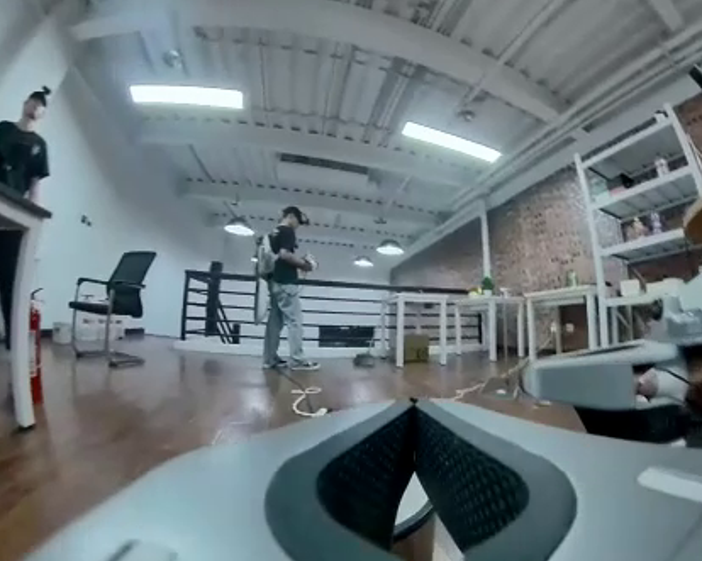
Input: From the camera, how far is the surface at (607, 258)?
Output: 1.794 meters
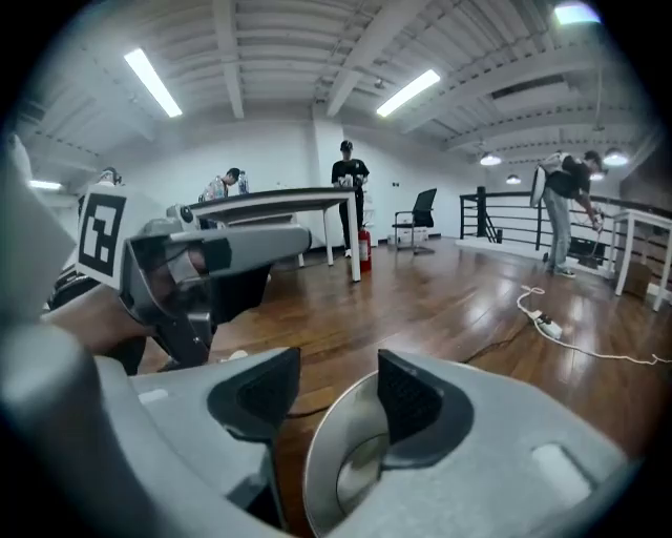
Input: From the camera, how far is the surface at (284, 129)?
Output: 2.179 meters
